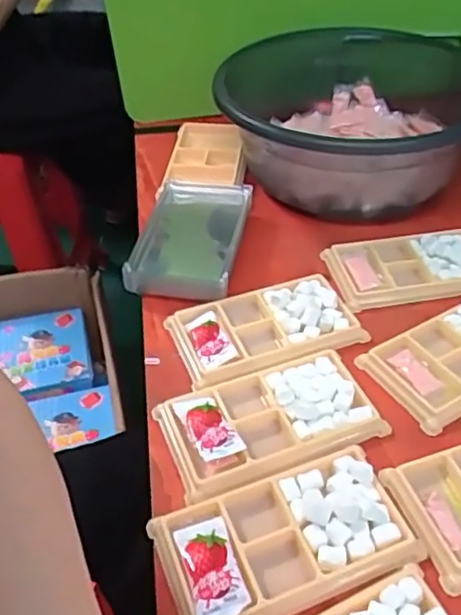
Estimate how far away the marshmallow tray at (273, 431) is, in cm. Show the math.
Edges: (171, 457), (362, 389)
Actual size ≈ 13.1 cm
Apparent size = √((362 − 171)² + (457 − 389)²) = 203 px
Focal length ≈ 630 px
Distance = focal length × actual size ÷ apparent size = 630 × 13.1 ÷ 203 = 40.7 cm
